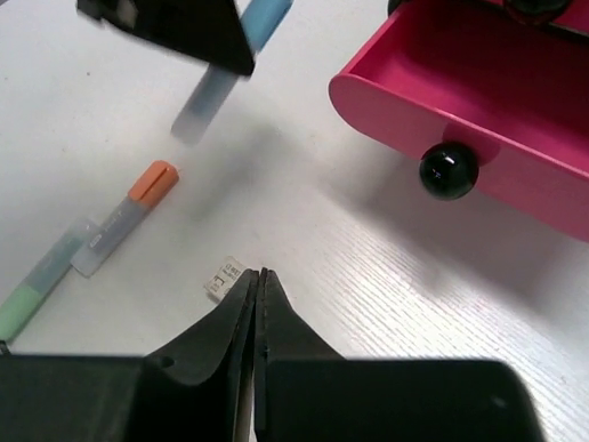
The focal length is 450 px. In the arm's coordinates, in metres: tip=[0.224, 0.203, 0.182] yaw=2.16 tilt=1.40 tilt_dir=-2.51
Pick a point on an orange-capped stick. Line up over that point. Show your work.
Orange-capped stick: pixel (160, 177)
Going straight down, the gripper lands at: (329, 378)
Offset right in the picture ≈ -0.137 m
Offset up in the picture ≈ 0.171 m
Picture right, in the arm's axes = (cos(yaw), sin(yaw)) = (cos(2.16), sin(2.16)) = (-0.556, 0.831)
Picture up, in the arm's axes = (-sin(yaw), cos(yaw)) = (-0.831, -0.556)
Move = offset right × picture right + offset up × picture up = -0.137 × (-0.556, 0.831) + 0.171 × (-0.831, -0.556) = (-0.066, -0.209) m
Target = tip + move = (0.224, 0.203) + (-0.066, -0.209) = (0.158, -0.006) m
Length of the move = √((-0.066)² + (-0.209)²) = 0.219 m
Lined up before the move (within 0.02 m)? 0.219 ≥ 0.02, so no
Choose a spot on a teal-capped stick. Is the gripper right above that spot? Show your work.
Teal-capped stick: pixel (8, 321)
Going straight down, the gripper lands at: (329, 378)
Offset right in the picture ≈ -0.255 m
Offset up in the picture ≈ 0.051 m
Picture right, in the arm's axes = (cos(yaw), sin(yaw)) = (cos(2.16), sin(2.16)) = (-0.556, 0.831)
Picture up, in the arm's axes = (-sin(yaw), cos(yaw)) = (-0.831, -0.556)
Move = offset right × picture right + offset up × picture up = -0.255 × (-0.556, 0.831) + 0.051 × (-0.831, -0.556) = (0.099, -0.240) m
Target = tip + move = (0.224, 0.203) + (0.099, -0.240) = (0.323, -0.037) m
Length of the move = √(0.099² + (-0.240)²) = 0.260 m
Lined up (within 0.02 m)? 0.260 ≥ 0.02, so no
